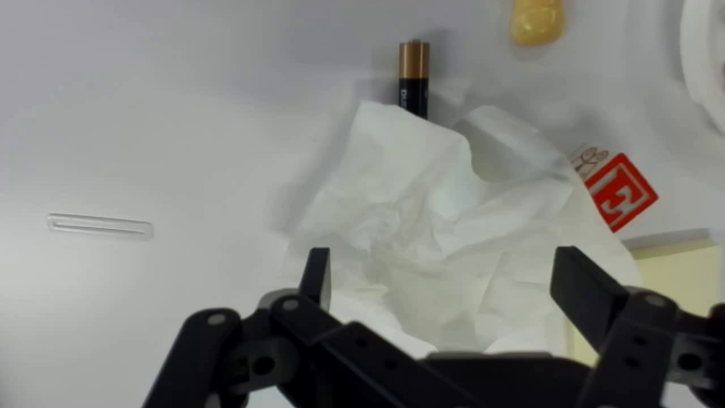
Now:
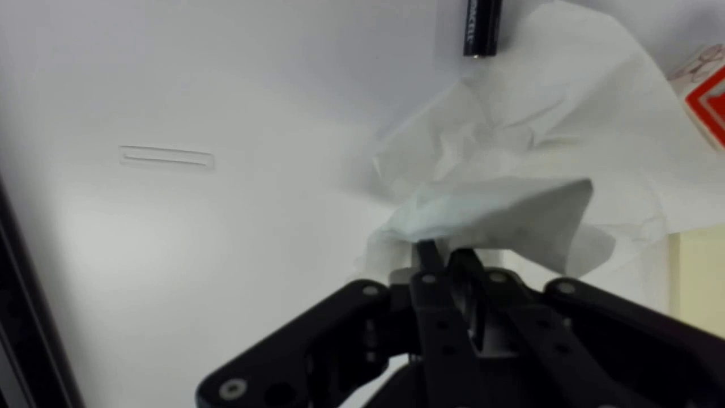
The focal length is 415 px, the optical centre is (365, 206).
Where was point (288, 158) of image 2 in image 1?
[229, 229]
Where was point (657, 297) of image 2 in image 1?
[559, 346]
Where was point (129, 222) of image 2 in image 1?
[58, 290]
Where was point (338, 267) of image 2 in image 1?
hidden
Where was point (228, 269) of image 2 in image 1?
[167, 333]
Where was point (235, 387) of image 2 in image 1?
on the gripper
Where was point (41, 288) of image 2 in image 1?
out of view
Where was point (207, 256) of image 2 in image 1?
[144, 321]
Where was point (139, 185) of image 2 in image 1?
[69, 253]
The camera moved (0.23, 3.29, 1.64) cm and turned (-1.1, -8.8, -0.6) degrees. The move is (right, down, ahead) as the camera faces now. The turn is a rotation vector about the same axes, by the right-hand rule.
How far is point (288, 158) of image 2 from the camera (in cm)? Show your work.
Match in image 1: (229, 229)
Lens distortion: small
With the camera's turn undone = (229, 229) rotated by (1.1, 8.8, 0.6) degrees = (297, 219)
Shift in y = 219 − 158 = 61 px
Pixels from centre = 219 − 206 = 13 px
Depth = (focal length × move down − pixels from centre × move ahead) ÷ shift = (415 × 3.29 − 13 × 1.64) ÷ 61 = (1365.35 − 21.32) ÷ 61 = 1344.03 ÷ 61 = 22.0 cm
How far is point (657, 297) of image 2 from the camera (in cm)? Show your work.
Match in image 1: (559, 346)
Lens distortion: small
With the camera's turn undone = (559, 346) rotated by (1.1, 8.8, 0.6) degrees = (640, 352)
Shift in y = 352 − 297 = 55 px
Pixels from centre = 352 − 206 = 146 px
Depth = (focal length × move down − pixels from centre × move ahead) ÷ shift = (415 × 3.29 − 146 × 1.64) ÷ 55 = (1365.35 − 239.44) ÷ 55 = 1125.91 ÷ 55 = 20.5 cm
